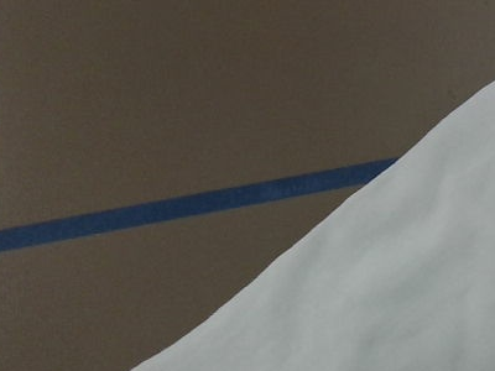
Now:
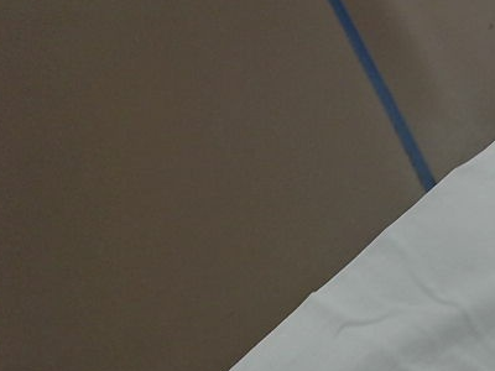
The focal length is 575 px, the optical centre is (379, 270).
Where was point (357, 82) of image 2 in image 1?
out of view
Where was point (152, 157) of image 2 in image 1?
out of view
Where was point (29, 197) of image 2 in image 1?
out of view
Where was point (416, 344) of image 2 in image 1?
out of view
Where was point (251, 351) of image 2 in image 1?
out of view
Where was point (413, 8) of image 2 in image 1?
out of view
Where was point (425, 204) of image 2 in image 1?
out of view
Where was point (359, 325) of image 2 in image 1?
out of view
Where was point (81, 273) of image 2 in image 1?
out of view
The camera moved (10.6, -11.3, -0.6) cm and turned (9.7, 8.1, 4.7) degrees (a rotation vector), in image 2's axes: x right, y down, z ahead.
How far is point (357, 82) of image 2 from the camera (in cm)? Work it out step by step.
In image 1: out of view, so can't triangulate
Depth ≈ 43.4 cm
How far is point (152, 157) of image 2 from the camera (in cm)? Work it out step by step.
In image 1: out of view, so can't triangulate
Depth ≈ 37.3 cm
